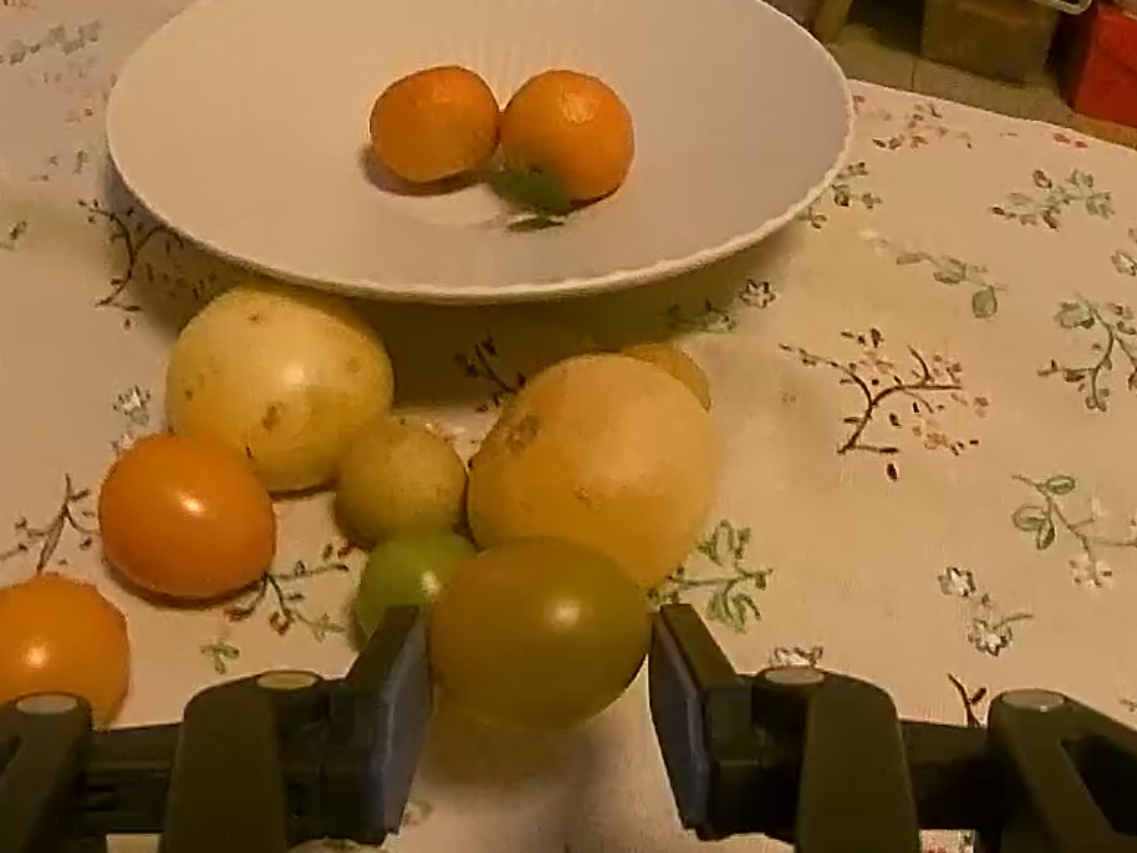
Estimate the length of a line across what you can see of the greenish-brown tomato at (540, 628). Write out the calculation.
Physical span ≈ 2.6 cm
Endpoints: (540, 539), (540, 732)
Apparent span = 732 - 539 = 193 px
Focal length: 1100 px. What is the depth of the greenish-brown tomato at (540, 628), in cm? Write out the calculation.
Distance from the camera = focal length * physical span / apparent span = 1100 * 2.6 / 193 = 14.8 cm
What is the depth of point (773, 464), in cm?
24.2
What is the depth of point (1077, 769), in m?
0.080
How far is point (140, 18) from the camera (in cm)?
42.5
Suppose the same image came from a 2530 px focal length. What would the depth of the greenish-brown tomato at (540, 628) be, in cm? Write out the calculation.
Distance from the camera = focal length * physical span / apparent span = 2530 * 2.6 / 193 = 34.1 cm
